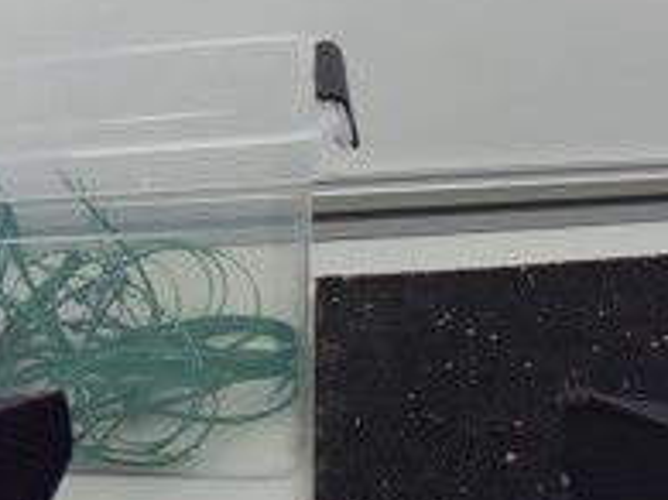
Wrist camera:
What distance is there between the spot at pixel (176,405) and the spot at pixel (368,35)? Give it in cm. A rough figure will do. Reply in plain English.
The Euclidean distance from the spot at pixel (176,405) to the spot at pixel (368,35) measures 35cm.

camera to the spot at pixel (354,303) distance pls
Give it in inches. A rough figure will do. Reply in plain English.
The camera sees the spot at pixel (354,303) at a depth of 19in.

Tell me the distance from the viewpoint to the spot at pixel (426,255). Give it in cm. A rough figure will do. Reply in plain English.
Measured from the camera, the spot at pixel (426,255) is 56cm away.

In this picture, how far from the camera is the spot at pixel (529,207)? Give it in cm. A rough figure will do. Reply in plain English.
Measured from the camera, the spot at pixel (529,207) is 59cm away.

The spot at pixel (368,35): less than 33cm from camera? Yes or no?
No.

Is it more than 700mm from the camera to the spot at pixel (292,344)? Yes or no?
No.

